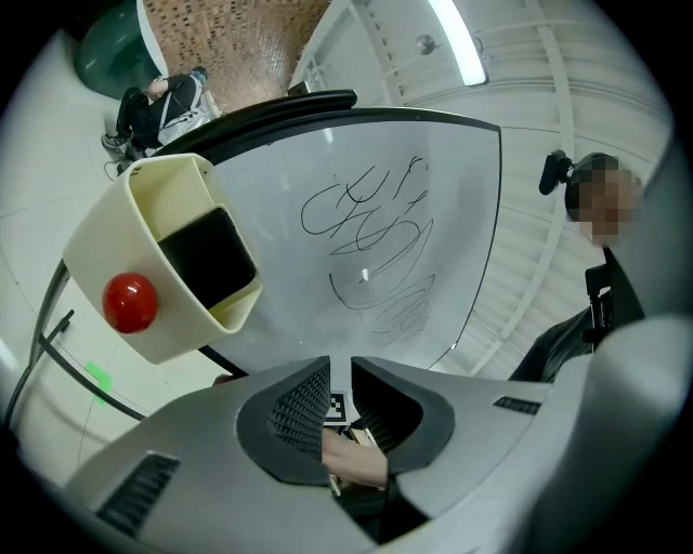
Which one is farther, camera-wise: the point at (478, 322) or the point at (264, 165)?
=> The point at (478, 322)
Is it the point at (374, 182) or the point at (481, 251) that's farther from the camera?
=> The point at (481, 251)
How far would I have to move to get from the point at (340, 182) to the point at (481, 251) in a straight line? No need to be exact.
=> Roughly 59 cm
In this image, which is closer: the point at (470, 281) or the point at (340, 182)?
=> The point at (340, 182)
